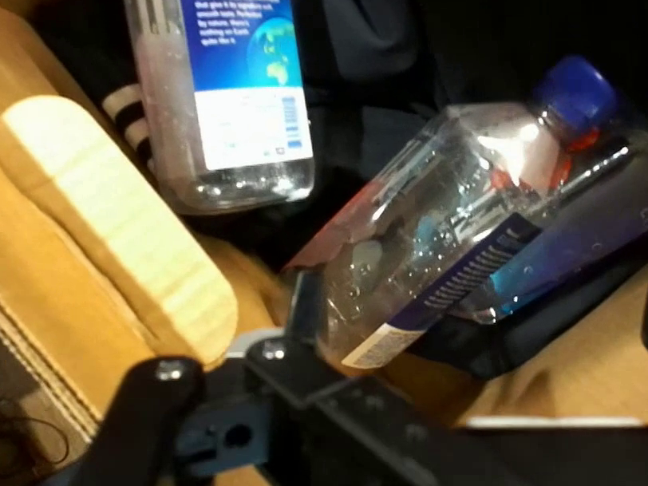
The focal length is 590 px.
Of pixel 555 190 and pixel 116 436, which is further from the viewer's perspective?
pixel 555 190

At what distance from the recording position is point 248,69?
262 millimetres

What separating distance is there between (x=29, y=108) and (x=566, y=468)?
0.696ft

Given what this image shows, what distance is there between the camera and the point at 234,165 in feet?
0.88

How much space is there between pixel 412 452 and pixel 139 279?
0.15 meters

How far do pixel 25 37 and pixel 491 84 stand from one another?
0.25 m

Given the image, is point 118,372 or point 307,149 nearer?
point 118,372

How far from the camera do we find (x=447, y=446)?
8.2 centimetres

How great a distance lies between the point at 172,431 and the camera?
96mm

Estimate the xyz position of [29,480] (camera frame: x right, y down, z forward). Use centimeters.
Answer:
(-63.9, 52.0, 135.2)

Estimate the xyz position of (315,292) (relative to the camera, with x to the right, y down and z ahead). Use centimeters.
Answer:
(-0.2, 1.2, 14.5)

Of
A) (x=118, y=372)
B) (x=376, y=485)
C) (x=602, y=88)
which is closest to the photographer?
(x=376, y=485)

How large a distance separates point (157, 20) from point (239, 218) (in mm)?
103

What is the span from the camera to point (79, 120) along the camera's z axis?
22.4 centimetres

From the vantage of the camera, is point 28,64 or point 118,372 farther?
point 28,64

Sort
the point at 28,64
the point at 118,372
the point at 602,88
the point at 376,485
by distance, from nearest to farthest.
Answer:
the point at 376,485
the point at 118,372
the point at 602,88
the point at 28,64

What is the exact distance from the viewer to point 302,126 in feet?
0.93

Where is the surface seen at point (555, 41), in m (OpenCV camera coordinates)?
(0.111, -0.097, 0.271)

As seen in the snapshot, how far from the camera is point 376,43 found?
279mm

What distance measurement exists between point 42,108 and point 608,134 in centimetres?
24.6

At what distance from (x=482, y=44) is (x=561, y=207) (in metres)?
0.09

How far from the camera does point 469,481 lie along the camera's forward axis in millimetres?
73

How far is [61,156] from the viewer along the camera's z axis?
8.64 inches
